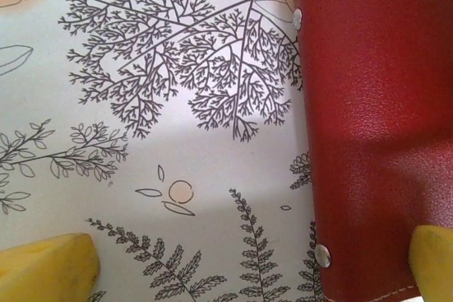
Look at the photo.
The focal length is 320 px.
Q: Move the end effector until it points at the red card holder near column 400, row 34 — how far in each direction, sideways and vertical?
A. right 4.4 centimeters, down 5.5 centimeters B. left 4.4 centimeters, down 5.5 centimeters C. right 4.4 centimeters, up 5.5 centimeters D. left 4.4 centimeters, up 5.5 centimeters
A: C
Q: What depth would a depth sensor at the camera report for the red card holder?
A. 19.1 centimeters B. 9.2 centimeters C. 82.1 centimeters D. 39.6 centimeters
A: B
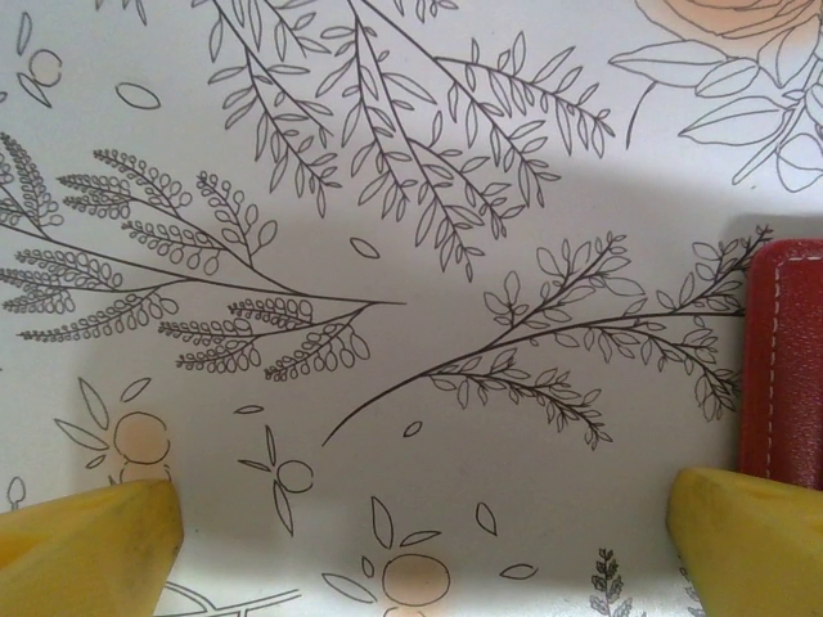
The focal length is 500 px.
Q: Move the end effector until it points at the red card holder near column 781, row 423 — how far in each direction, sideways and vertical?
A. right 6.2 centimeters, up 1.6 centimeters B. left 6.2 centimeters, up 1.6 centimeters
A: A
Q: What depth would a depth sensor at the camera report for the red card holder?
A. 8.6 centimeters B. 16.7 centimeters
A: A
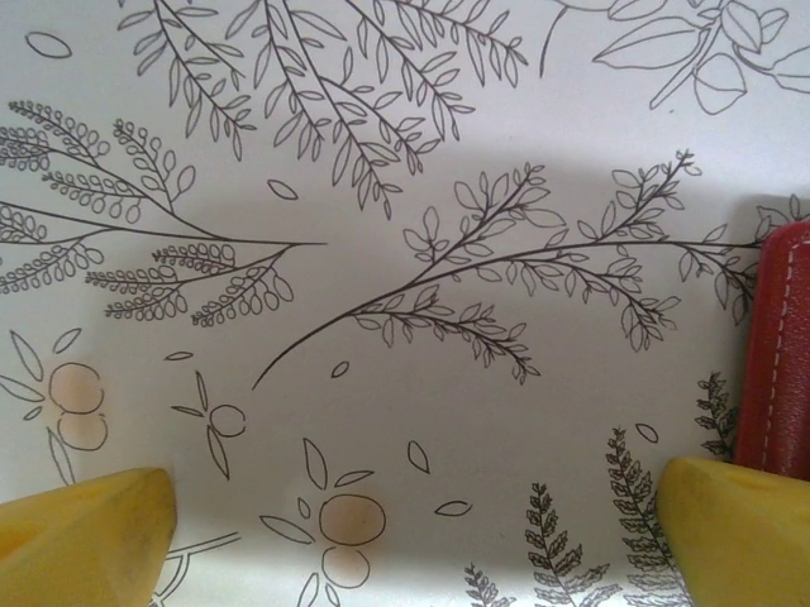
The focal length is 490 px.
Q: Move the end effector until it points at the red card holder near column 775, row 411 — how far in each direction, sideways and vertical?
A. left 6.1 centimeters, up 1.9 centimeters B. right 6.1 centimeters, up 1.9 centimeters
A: B
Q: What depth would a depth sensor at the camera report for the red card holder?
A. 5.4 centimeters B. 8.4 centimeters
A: B
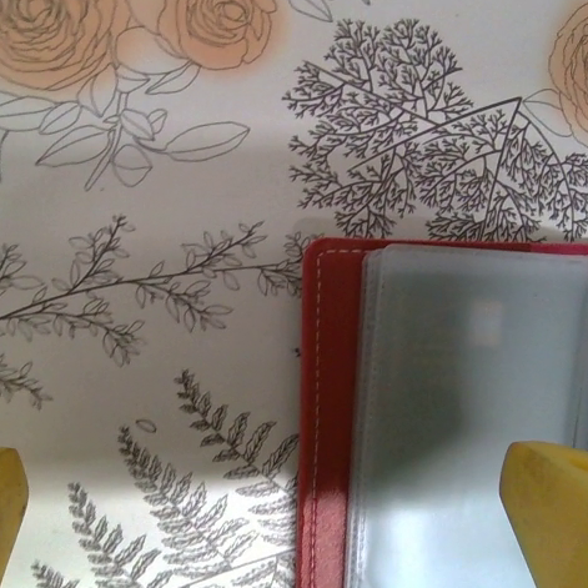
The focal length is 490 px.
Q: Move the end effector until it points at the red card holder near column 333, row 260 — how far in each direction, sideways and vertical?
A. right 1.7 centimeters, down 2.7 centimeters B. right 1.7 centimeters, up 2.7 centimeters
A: B
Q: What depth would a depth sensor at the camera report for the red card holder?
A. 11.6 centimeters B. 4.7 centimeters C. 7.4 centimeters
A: A
